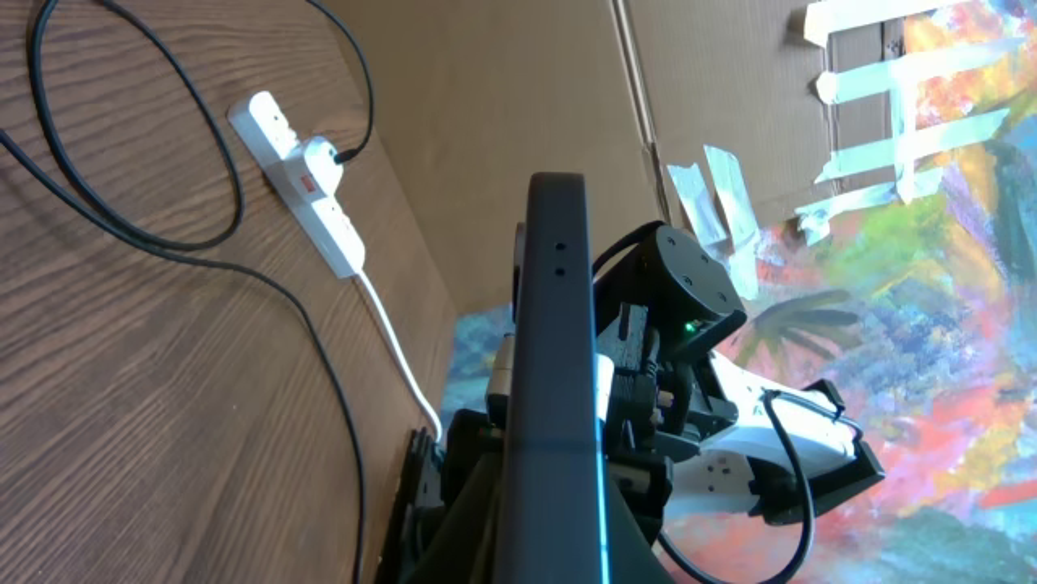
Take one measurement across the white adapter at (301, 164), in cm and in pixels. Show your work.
Real size ≈ 20.1 cm
Edge pixels: (255, 95), (364, 256)
Size in the image = √((364 − 255)² + (256 − 95)²) = 194 px
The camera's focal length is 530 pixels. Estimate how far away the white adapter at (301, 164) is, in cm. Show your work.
Depth = focal length × real size ÷ size in the image = 530 × 20.1 ÷ 194 = 54.9 cm
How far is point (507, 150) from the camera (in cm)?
91.7
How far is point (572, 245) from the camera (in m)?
0.097
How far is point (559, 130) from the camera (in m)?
0.905
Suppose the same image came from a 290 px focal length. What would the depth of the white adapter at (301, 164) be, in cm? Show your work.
Depth = focal length × real size ÷ size in the image = 290 × 20.1 ÷ 194 = 30.0 cm
